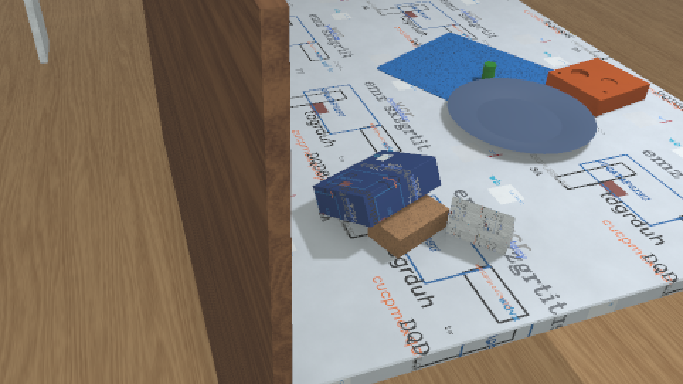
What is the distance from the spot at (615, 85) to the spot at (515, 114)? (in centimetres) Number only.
22
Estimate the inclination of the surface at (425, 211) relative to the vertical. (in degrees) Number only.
90
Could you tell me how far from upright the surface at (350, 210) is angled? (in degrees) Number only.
0
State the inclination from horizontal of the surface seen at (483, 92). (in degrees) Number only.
15
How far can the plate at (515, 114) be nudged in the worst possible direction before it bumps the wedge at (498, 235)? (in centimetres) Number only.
18
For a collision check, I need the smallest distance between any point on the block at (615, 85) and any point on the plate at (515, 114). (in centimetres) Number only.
1
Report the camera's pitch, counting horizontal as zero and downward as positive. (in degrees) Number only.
39
